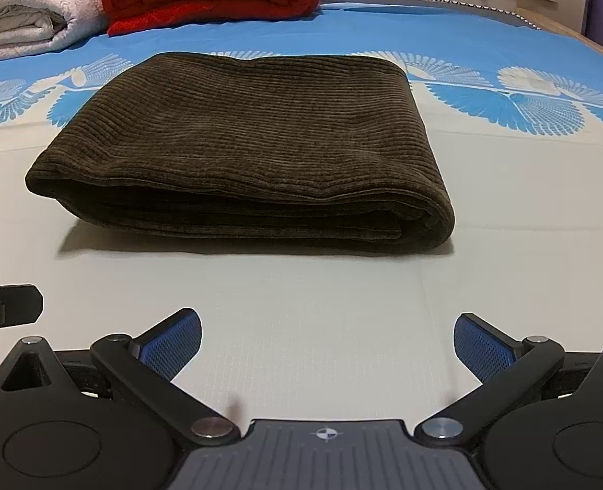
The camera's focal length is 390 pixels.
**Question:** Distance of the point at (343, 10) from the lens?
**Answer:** 98.4 cm

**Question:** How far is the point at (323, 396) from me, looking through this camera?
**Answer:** 20.1 cm

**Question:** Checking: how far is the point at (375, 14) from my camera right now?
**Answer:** 94.4 cm

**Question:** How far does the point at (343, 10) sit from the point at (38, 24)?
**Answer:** 91.2 cm

